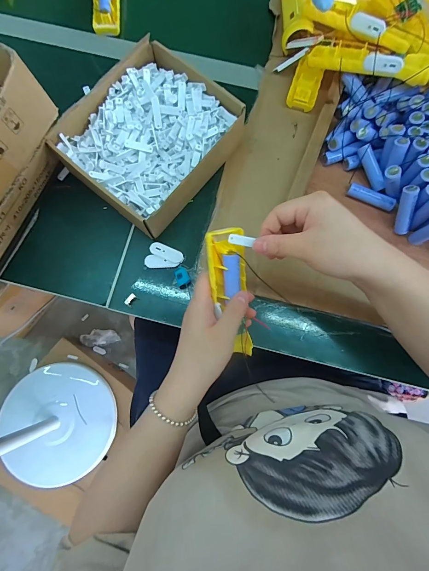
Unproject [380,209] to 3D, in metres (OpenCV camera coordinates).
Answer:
(0.237, -0.108, 0.420)

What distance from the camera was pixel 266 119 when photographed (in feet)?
1.51

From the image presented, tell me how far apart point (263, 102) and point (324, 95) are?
94 mm

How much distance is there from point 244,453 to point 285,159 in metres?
0.40

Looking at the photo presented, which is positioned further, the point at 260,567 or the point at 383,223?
the point at 383,223

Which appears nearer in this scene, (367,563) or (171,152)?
(367,563)

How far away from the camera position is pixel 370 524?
18.9 cm

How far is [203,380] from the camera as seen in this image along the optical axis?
0.983 feet

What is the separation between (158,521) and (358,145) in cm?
49.3

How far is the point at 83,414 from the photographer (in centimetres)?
95.1

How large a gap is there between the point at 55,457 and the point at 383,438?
3.245 ft

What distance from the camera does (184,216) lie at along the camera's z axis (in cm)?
43.4

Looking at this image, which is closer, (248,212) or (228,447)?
(228,447)

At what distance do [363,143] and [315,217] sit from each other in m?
0.22

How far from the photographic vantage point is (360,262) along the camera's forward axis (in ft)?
0.87

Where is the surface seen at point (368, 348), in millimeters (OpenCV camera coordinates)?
(206, 84, 393)

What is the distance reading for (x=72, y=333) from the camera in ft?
3.61

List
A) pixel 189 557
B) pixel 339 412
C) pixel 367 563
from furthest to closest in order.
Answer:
1. pixel 339 412
2. pixel 189 557
3. pixel 367 563

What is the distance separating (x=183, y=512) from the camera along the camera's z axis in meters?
0.23

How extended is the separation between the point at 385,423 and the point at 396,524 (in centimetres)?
9.3

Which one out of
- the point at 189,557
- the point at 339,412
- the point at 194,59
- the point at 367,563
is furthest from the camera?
the point at 194,59

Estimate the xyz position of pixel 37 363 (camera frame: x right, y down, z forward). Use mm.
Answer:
(-647, 286, 1073)

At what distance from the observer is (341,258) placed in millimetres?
269
